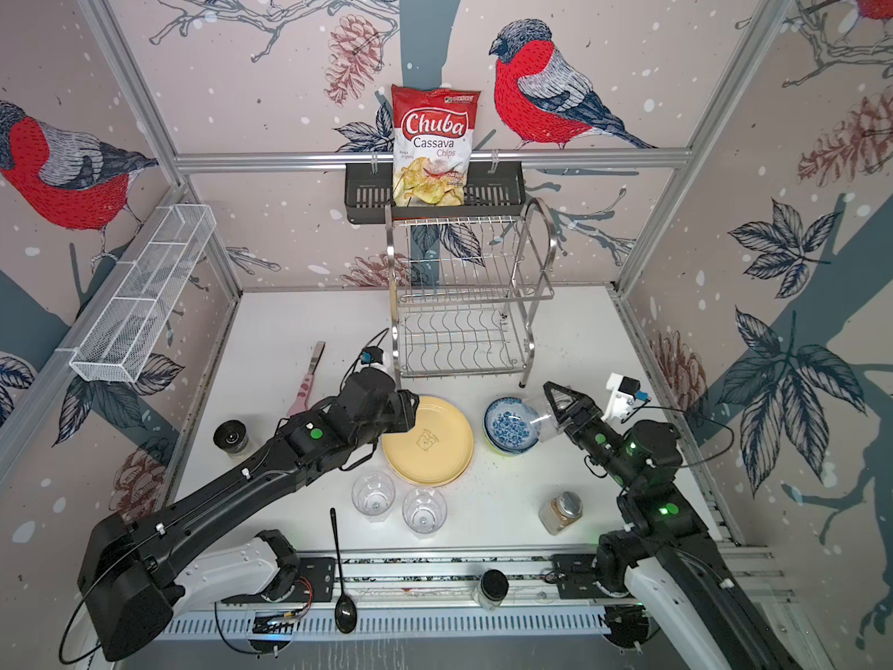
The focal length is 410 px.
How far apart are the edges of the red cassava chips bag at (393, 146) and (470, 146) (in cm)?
16.6
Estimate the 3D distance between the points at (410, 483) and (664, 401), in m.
0.679
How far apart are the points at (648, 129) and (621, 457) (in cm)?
73.9
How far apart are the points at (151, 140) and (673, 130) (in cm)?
116.2
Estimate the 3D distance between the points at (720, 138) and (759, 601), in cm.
92.1
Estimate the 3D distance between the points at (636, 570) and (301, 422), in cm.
55.8
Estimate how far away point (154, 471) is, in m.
0.891
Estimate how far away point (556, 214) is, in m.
1.093
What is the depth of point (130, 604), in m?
0.374
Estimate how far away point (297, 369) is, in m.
1.053
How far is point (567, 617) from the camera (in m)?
0.711
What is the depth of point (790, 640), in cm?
69.2
